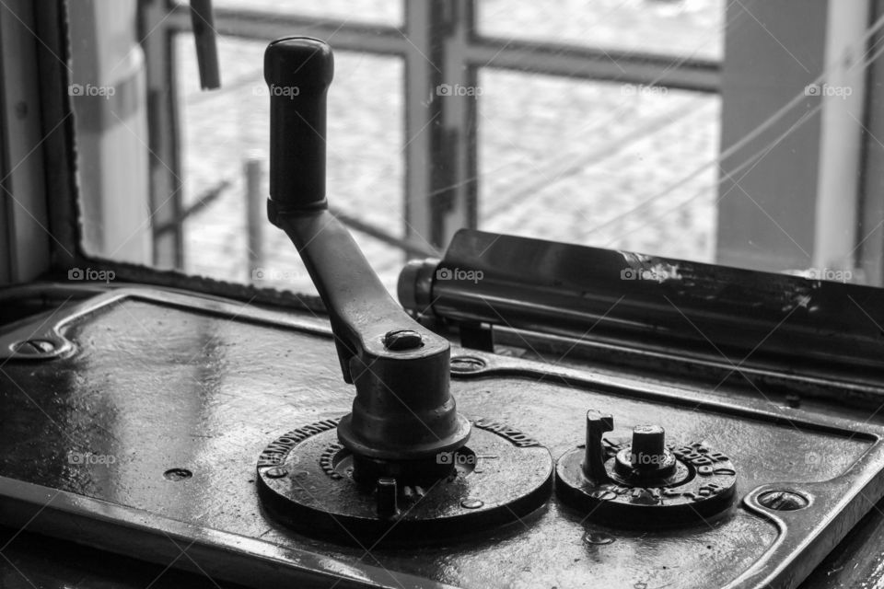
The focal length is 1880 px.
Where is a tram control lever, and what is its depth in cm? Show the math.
Location: (353, 291)
Opposite edges: (272, 44), (423, 479)
Apparent span = sqrt((423 - 272)^2 + (479 - 44)^2) = 460 px
Actual span ≈ 27.1 cm
Depth = focal length * actual span / apparent span = 1880 * 27.1 / 460 = 110.8 cm
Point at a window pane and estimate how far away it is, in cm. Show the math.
Location: (599, 163)
Opposite edges: (479, 135), (716, 190)
Apparent span = sqrt((716 - 479)^2 + (190 - 135)^2) = 243 px
Actual span ≈ 38.1 cm
Depth = focal length * actual span / apparent span = 1880 * 38.1 / 243 = 294.8 cm
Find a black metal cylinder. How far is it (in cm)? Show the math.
Location: (297, 121)
Opposite edges: (296, 210), (299, 37)
Apparent span = sqrt((299 - 296)^2 + (210 - 37)^2) = 173 px
Actual span ≈ 10.4 cm
Depth = focal length * actual span / apparent span = 1880 * 10.4 / 173 = 113.0 cm
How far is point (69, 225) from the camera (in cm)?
161.3
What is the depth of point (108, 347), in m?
1.343
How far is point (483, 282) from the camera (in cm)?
134.4
